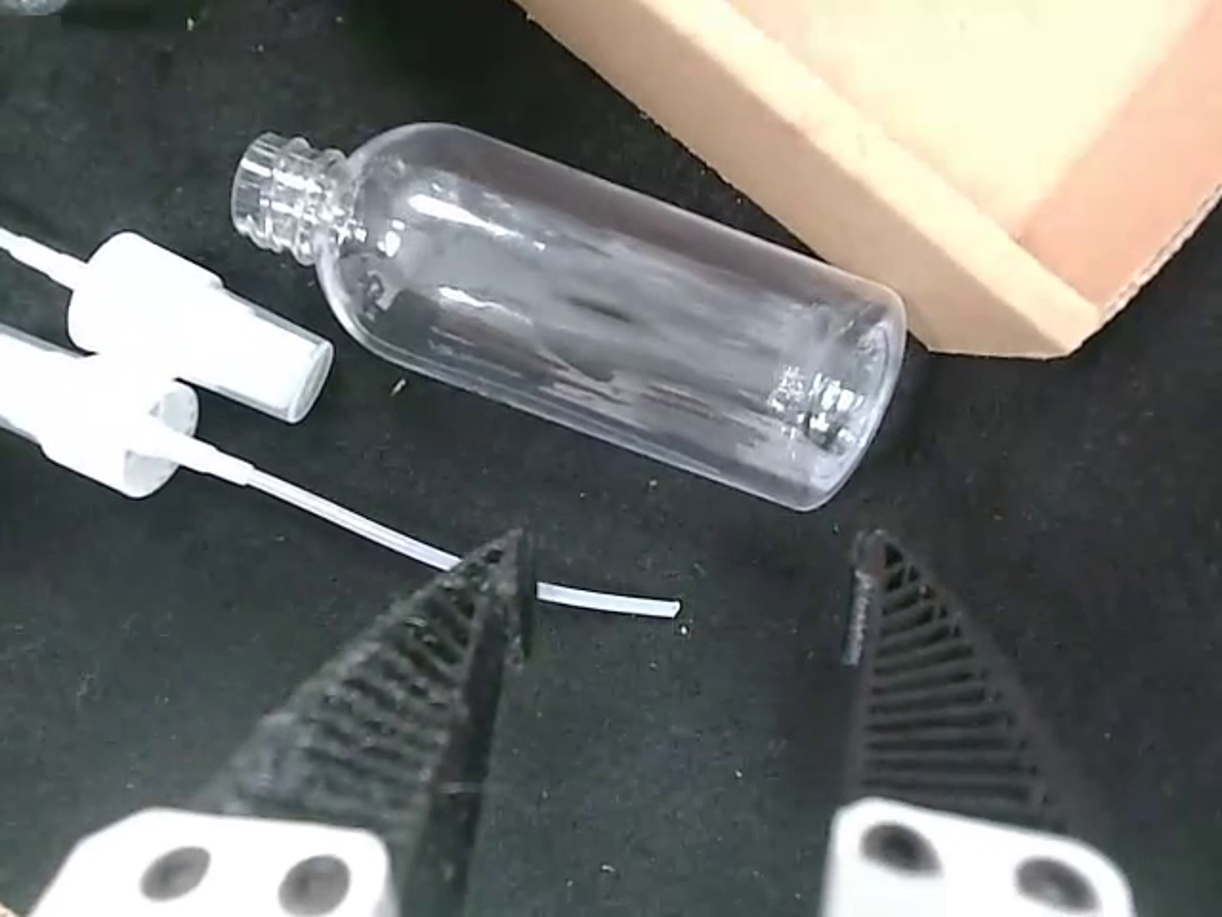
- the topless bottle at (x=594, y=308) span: 11.3 cm
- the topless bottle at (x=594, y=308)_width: 4.1 cm
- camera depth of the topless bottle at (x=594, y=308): 13.7 cm
